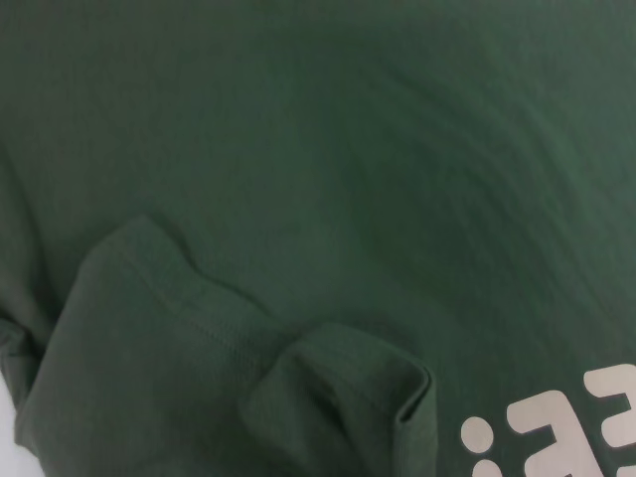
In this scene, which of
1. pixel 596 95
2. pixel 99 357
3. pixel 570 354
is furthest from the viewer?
pixel 596 95

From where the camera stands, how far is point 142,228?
24.9 cm

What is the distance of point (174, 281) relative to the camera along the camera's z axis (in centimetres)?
24.0

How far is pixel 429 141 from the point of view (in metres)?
0.308

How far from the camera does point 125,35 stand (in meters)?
0.295

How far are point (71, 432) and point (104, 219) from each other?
8.4cm

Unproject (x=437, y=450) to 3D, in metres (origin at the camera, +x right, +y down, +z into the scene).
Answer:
(0.049, 0.081, 0.237)

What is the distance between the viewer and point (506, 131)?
12.61 inches

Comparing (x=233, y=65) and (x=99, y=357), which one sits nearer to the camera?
(x=99, y=357)

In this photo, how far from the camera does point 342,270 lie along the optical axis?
264 mm

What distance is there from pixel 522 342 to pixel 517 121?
125 millimetres

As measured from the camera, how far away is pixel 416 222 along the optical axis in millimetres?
285

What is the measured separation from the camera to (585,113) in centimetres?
34.5

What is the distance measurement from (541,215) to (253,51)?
166mm

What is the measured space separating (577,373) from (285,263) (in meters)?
0.137

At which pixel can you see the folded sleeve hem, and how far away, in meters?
(200,339), 0.231 meters

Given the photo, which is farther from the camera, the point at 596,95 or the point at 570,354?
the point at 596,95

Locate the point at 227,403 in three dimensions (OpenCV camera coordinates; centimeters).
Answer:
(-3.1, 6.0, 22.5)
